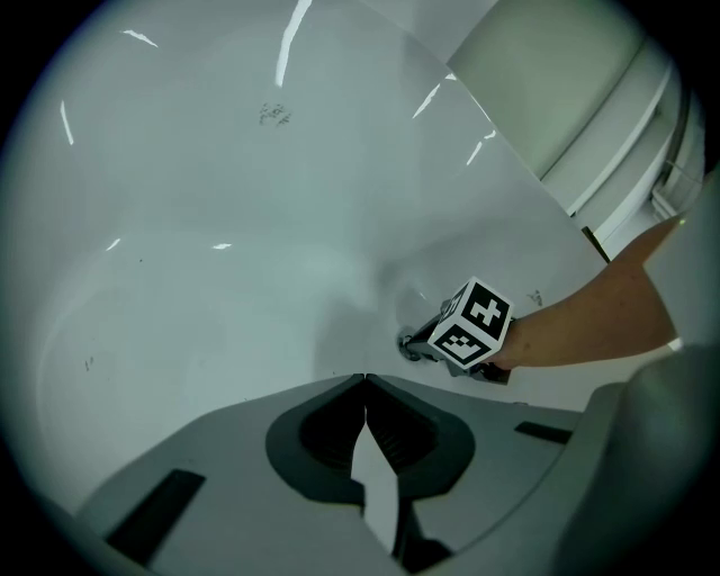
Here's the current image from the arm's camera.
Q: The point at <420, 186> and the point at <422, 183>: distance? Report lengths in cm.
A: 0.8 centimeters
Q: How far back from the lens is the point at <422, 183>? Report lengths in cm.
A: 38.5 centimeters
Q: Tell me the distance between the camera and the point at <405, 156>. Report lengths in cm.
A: 33.4 centimeters
